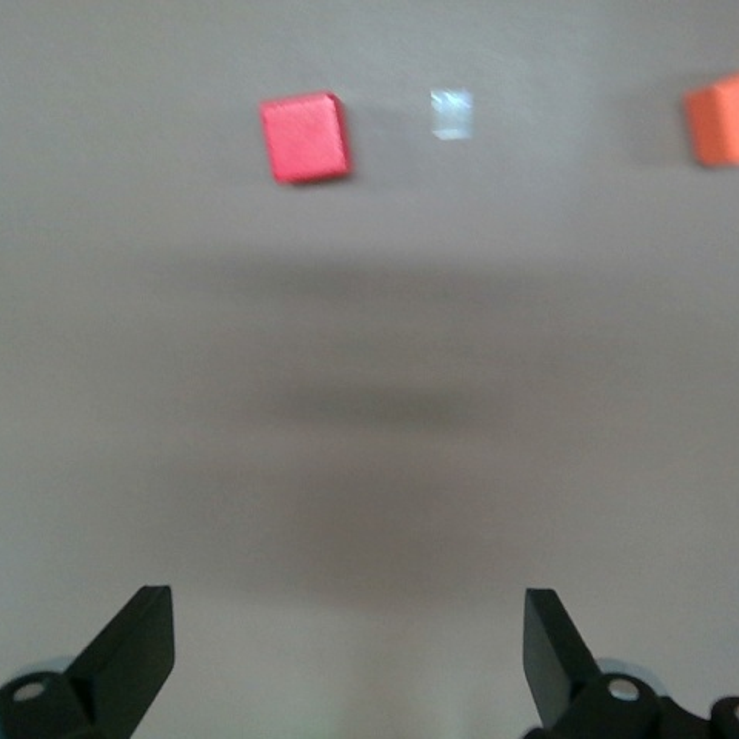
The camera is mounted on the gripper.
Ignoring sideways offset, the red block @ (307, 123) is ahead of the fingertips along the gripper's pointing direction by 239mm.
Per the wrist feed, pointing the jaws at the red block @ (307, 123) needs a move up.
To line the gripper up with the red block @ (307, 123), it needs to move 42mm to the left.
